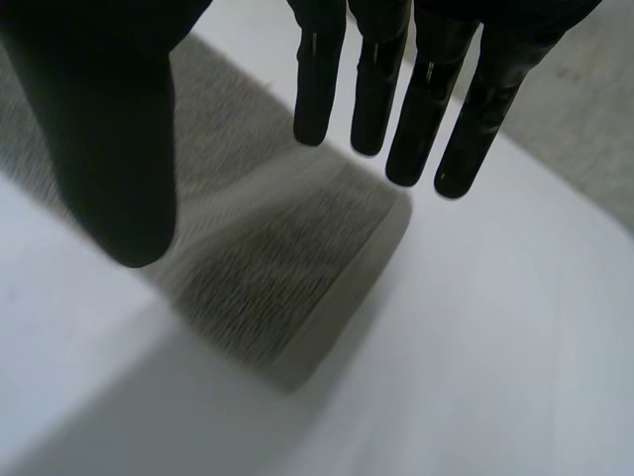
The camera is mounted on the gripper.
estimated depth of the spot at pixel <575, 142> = 54.8 cm
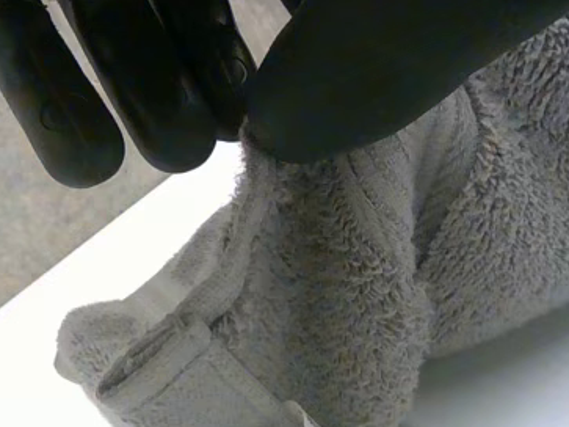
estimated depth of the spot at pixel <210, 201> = 54.3 cm
